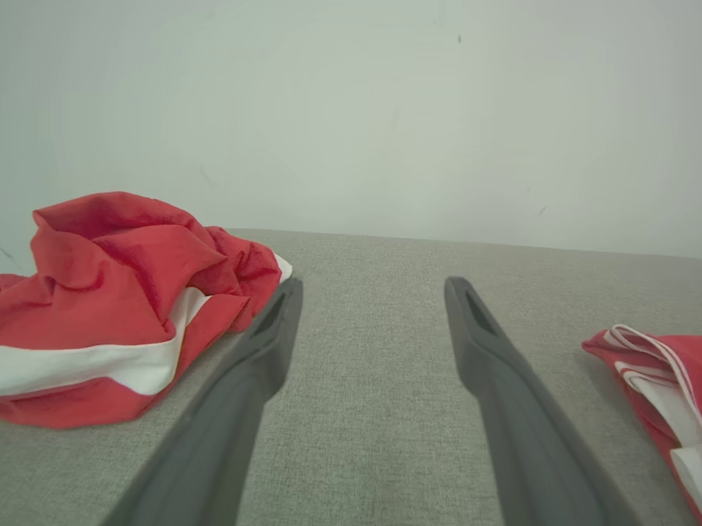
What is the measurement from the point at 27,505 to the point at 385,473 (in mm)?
188

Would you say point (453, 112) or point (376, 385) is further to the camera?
point (453, 112)

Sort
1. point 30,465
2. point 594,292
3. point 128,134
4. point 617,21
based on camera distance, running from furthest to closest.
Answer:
point 128,134
point 617,21
point 594,292
point 30,465

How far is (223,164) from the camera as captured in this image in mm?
611

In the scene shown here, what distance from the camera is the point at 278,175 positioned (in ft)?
2.001

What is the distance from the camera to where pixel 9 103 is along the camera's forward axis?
59.9 centimetres

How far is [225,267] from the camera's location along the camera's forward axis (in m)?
0.276

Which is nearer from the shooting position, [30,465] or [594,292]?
[30,465]

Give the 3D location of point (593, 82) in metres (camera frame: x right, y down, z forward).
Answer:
(0.360, -0.269, 0.503)

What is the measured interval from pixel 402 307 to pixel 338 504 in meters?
0.167

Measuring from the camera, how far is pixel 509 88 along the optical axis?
518 mm

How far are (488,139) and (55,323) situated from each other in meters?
0.570

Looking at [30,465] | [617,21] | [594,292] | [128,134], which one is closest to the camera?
[30,465]

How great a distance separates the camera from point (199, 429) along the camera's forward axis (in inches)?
2.45

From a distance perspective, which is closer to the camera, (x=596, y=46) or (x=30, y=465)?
(x=30, y=465)

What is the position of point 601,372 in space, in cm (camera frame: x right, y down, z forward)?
(18.2, 8.0, 23.9)

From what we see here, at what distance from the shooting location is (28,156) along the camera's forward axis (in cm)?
63.6

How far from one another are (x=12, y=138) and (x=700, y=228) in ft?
4.017

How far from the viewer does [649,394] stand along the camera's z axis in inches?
7.60

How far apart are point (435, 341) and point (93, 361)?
0.222m

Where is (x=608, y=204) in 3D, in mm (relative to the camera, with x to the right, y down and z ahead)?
(440, -100, 574)

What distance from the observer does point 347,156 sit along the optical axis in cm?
58.5

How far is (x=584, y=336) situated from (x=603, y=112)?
0.427 metres
